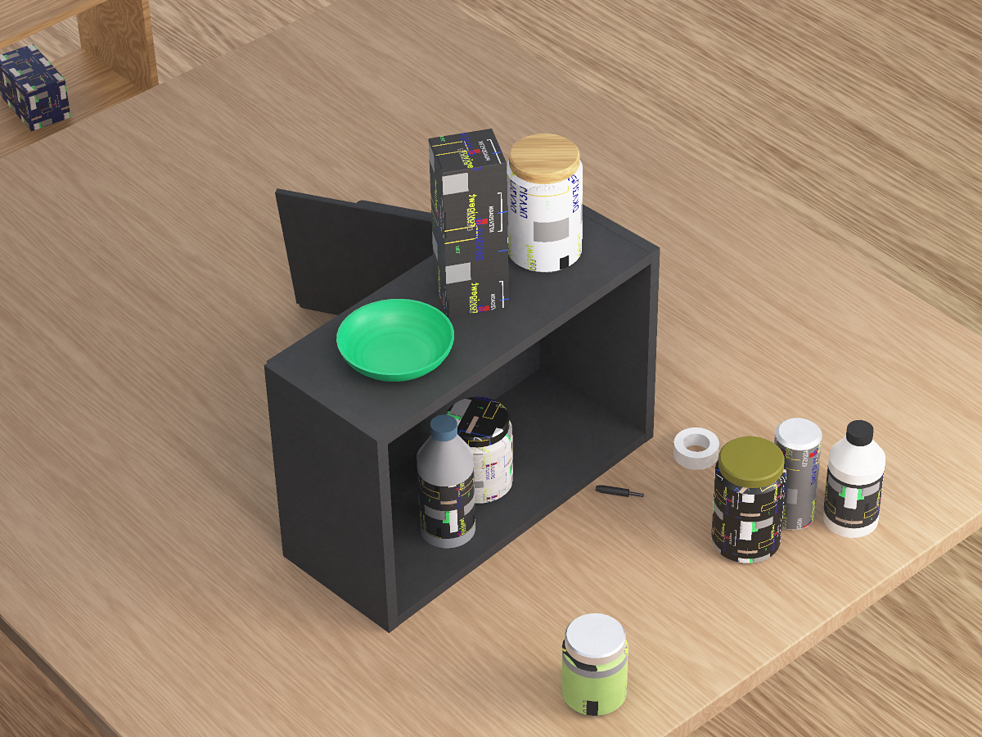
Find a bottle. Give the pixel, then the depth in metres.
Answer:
[446, 486], 2.799 metres

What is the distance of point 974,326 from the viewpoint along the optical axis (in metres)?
4.230

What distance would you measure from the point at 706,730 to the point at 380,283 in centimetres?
88.3

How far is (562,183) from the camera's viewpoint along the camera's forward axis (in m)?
2.723

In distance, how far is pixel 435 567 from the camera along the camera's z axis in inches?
111.80

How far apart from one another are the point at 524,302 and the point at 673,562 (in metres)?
0.355

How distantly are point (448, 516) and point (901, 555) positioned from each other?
52.0 cm

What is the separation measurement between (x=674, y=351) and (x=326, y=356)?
60.0 centimetres

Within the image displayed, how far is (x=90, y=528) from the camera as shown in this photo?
9.572 ft

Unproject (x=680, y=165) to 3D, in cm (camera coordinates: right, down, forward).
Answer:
(26.0, -27.8, 343.4)

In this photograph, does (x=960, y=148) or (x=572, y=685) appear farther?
(x=960, y=148)

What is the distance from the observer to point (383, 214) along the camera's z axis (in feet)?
9.905

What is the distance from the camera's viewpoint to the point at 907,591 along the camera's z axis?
3767mm

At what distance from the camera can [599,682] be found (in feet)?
8.684

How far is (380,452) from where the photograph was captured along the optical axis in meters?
2.610

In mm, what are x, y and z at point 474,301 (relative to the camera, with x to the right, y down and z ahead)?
(-18, -73, 2738)
